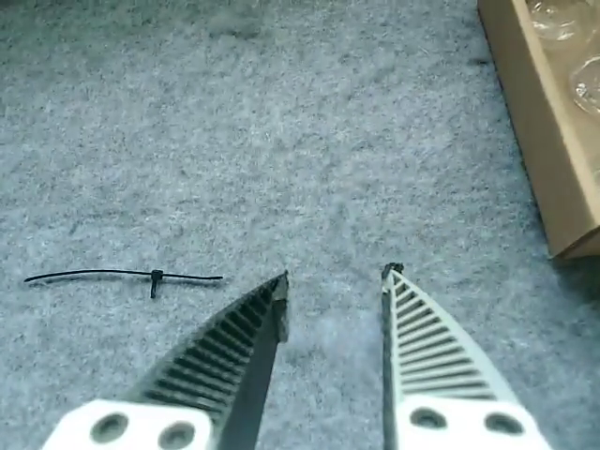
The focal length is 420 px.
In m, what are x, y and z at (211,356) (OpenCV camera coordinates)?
(-0.020, 0.029, 0.094)

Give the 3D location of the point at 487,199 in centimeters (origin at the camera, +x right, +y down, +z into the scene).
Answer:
(8.7, -1.2, 19.7)

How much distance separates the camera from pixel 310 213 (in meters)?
0.210

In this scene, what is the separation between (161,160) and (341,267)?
11.9 cm

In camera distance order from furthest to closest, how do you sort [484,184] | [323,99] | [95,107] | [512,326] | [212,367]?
1. [95,107]
2. [323,99]
3. [484,184]
4. [512,326]
5. [212,367]

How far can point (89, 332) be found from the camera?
0.691ft

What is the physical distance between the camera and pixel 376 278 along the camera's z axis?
0.194m

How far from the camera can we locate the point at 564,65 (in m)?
0.210

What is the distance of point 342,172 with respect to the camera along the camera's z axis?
215 mm

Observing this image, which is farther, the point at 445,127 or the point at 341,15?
the point at 341,15

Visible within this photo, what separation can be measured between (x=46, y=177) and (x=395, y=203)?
0.200 metres

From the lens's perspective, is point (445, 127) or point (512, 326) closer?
point (512, 326)

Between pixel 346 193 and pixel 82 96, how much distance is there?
18.1 cm

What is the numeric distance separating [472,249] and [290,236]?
84 mm

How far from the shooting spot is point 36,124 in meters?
0.265

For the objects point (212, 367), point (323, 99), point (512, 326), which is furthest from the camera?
point (323, 99)

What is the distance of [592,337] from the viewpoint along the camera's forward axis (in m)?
0.170

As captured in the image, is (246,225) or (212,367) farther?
(246,225)

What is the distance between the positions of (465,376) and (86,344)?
0.187 metres

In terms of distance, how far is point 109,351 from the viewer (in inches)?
8.09

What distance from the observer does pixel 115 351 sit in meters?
0.205

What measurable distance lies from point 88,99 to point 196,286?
0.146 metres

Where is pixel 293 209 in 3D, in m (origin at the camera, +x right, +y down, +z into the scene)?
(-0.003, -0.008, 0.213)
